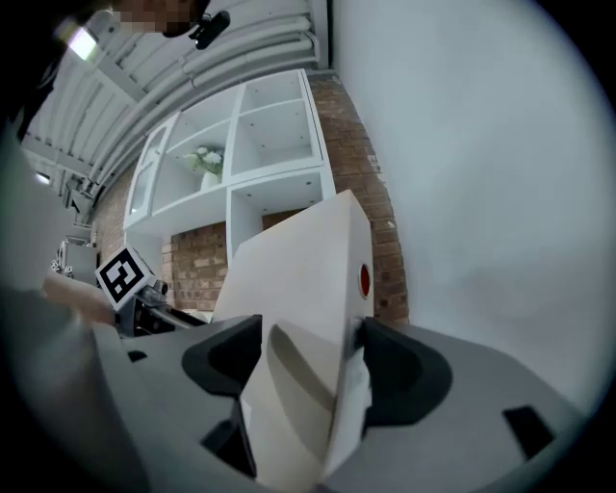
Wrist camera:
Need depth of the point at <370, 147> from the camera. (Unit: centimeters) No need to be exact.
67 centimeters

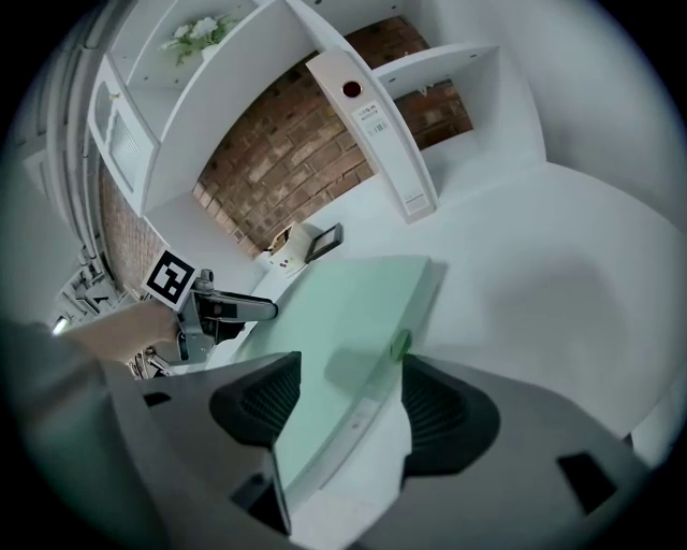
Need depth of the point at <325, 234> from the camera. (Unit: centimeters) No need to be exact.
52 centimeters

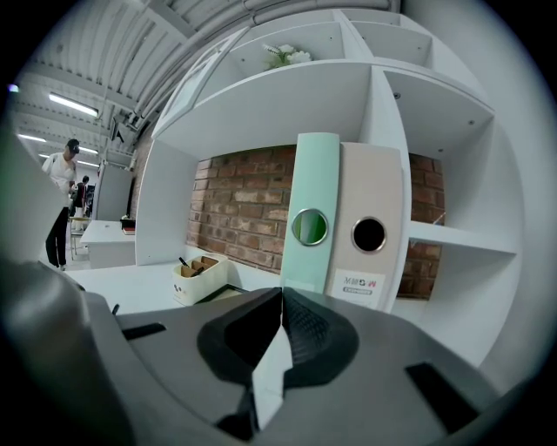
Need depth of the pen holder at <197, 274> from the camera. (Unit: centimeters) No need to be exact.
28 centimeters

